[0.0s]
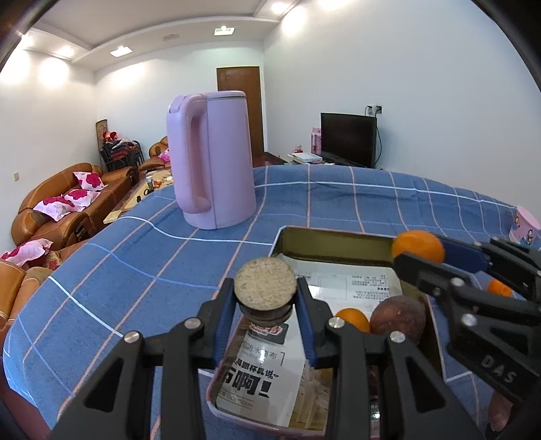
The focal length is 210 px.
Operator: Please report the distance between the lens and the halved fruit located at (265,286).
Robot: That's 105 mm.
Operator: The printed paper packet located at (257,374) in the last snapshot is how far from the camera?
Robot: Maybe 130 mm.
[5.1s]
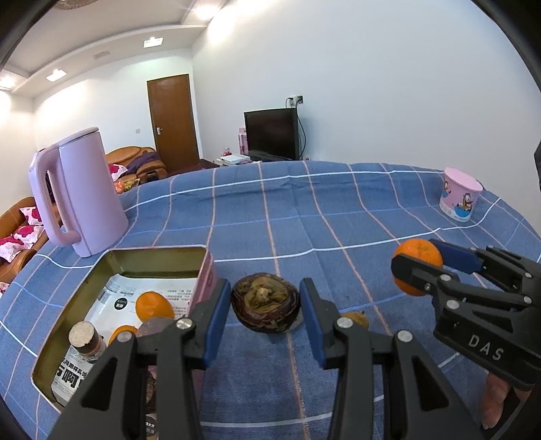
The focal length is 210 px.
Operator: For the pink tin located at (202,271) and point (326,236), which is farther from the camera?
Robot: It's point (326,236).
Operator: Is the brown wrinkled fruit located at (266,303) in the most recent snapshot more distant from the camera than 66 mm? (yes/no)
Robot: yes
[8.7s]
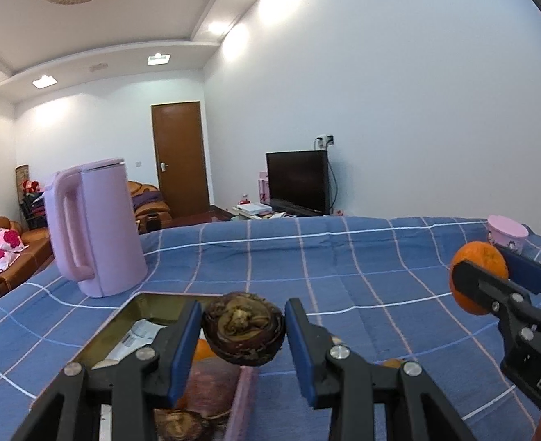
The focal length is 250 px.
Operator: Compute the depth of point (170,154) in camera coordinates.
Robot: Estimated at 4000 mm.
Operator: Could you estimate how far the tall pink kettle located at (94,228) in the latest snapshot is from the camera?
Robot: The depth is 306 mm.
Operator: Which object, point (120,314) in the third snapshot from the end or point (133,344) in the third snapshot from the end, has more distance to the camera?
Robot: My answer is point (120,314) in the third snapshot from the end.
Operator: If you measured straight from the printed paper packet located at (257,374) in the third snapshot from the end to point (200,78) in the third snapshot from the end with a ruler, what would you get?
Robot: About 4462 mm.
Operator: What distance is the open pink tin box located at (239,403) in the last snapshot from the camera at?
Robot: Around 122 mm.
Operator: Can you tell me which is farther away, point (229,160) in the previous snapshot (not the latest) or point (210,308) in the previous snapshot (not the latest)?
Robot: My answer is point (229,160) in the previous snapshot (not the latest).
